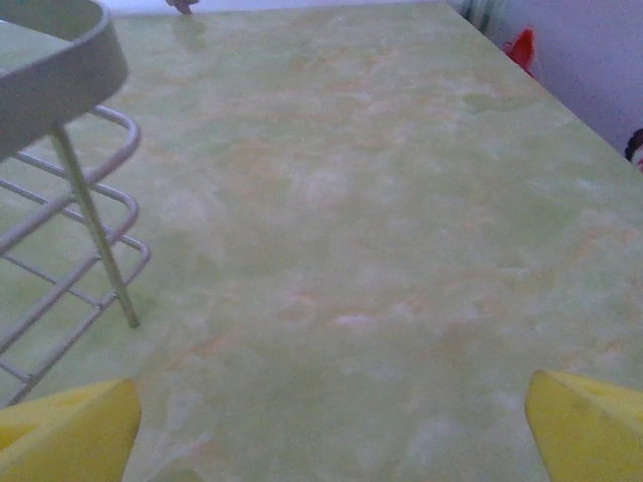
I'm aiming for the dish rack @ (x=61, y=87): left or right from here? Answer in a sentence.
Horizontally, the dish rack @ (x=61, y=87) is offset from the gripper to the left.
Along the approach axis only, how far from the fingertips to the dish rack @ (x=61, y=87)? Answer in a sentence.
The approach depth from the fingertips to the dish rack @ (x=61, y=87) is about 17 mm.
